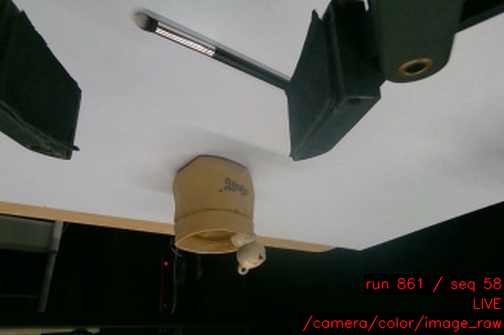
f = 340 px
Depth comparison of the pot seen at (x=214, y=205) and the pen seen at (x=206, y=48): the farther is the pot.
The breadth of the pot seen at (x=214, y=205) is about 7.5 cm.
